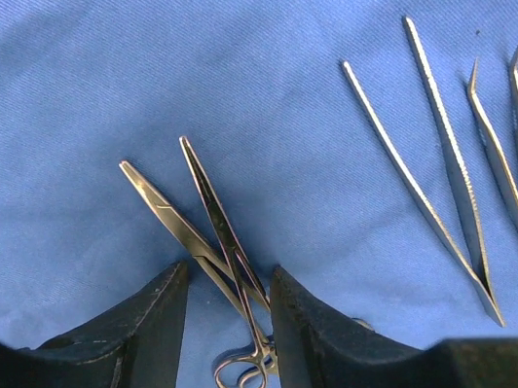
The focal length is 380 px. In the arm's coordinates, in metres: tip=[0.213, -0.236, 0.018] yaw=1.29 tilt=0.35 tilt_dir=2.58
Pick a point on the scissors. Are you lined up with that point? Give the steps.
Scissors: pixel (235, 265)
Where the gripper would land: (226, 272)
Error right in the picture ≈ 0.002 m
Error up in the picture ≈ 0.006 m
Picture right, in the arm's axes = (cos(yaw), sin(yaw)) = (cos(1.29), sin(1.29)) = (0.277, 0.961)
Picture up, in the arm's axes = (-sin(yaw), cos(yaw)) = (-0.961, 0.277)
Move = error right × picture right + error up × picture up = 0.002 × (0.277, 0.961) + 0.006 × (-0.961, 0.277) = (-0.005, 0.004) m
Goal = tip + move = (0.213, -0.236) + (-0.005, 0.004) = (0.208, -0.232) m
Length of the move = √((-0.005)² + 0.004²) = 0.006 m
Lined up (within 0.02 m)? 0.006 < 0.02, so yes
